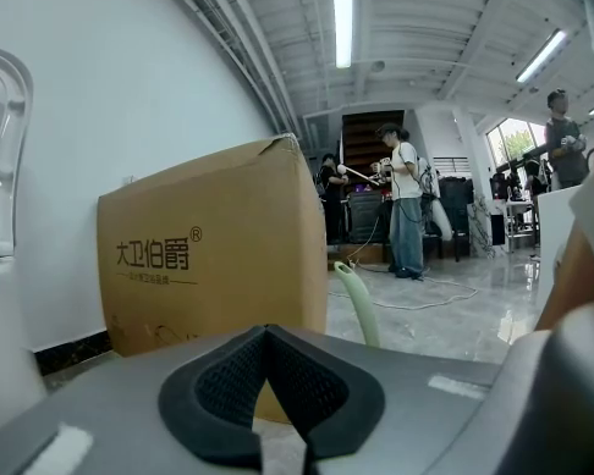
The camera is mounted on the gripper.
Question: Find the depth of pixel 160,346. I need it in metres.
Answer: about 0.396 m

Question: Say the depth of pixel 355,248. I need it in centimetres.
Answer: about 282.6 cm

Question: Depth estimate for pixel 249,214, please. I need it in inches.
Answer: about 13.5 in

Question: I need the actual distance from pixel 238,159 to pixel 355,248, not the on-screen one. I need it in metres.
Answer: about 2.697 m

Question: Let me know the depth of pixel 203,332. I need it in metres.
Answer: about 0.364 m

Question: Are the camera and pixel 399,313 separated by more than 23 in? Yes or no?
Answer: yes

